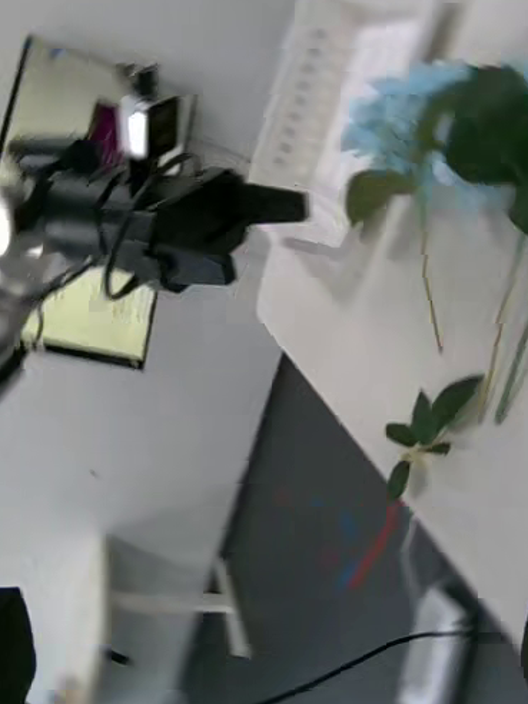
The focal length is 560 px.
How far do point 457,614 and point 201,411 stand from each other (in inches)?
66.55

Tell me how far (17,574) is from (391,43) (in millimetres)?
3060

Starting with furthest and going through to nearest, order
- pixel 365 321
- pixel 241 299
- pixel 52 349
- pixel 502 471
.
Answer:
pixel 241 299, pixel 52 349, pixel 365 321, pixel 502 471

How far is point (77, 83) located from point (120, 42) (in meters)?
0.26

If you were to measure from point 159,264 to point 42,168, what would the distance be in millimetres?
189

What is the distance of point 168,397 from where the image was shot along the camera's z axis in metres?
2.78

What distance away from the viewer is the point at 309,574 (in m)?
2.33

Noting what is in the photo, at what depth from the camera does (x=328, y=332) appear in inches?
32.36

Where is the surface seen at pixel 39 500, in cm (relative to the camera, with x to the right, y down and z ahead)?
(-110.9, 73.0, 280.3)

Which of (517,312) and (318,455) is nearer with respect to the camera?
(517,312)

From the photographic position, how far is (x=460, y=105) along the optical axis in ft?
1.50

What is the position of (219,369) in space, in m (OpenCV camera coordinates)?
(-0.220, 0.086, 2.802)

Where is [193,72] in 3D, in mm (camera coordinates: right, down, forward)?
(-283, -1131, 2212)

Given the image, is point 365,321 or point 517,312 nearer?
point 517,312

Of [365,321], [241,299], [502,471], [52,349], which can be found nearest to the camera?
[502,471]

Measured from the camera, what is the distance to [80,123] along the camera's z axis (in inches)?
79.33

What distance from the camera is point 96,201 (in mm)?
442

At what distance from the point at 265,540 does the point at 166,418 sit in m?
0.77

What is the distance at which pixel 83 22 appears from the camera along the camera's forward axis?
80.15 inches

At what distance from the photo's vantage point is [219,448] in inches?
118.67

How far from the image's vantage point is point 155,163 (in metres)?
0.42

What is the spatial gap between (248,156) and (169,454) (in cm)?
152.8

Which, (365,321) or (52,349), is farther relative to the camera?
(52,349)
